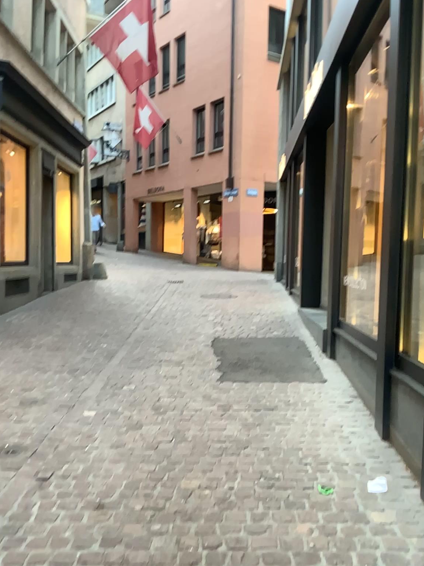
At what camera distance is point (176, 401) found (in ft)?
14.8

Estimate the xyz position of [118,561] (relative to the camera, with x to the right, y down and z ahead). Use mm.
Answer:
(-376, 1116, 2320)

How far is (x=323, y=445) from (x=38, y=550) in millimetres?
1815

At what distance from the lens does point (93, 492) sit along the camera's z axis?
2.94 metres

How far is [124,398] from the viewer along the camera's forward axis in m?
4.59

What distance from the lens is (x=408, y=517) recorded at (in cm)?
266

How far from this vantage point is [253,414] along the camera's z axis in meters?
4.15

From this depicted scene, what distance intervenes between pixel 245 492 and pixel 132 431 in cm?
114

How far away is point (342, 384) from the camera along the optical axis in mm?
4912

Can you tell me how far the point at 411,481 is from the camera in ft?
9.99

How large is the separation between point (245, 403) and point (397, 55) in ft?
8.41

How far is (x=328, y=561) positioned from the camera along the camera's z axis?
230cm

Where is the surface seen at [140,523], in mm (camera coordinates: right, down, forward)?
(-324, 1086, 2628)

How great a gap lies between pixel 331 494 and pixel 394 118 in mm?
2152

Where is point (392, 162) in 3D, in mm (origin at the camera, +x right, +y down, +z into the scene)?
(1045, -694, 3441)

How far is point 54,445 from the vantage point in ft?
11.7
